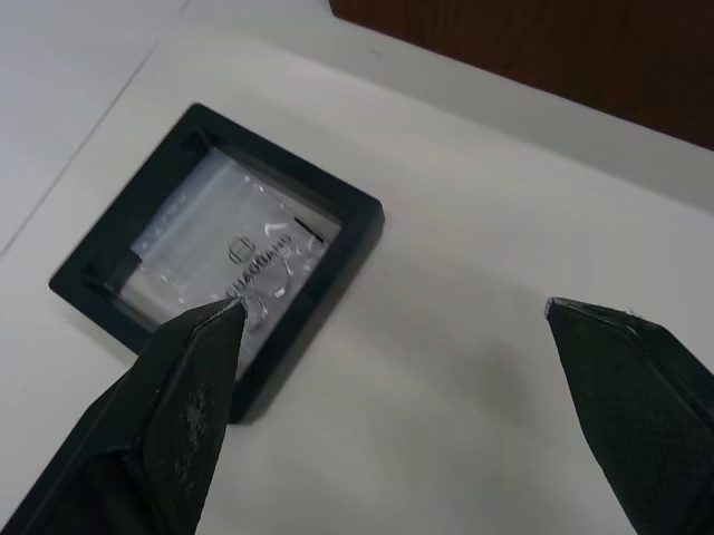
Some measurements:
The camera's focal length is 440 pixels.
the small black display case @ <218, 262> observed depth: 13 centimetres.
estimated depth of point <341, 342>: 13 centimetres.
point <160, 341> z-depth: 7 centimetres.
point <473, 360> camera depth: 11 centimetres.
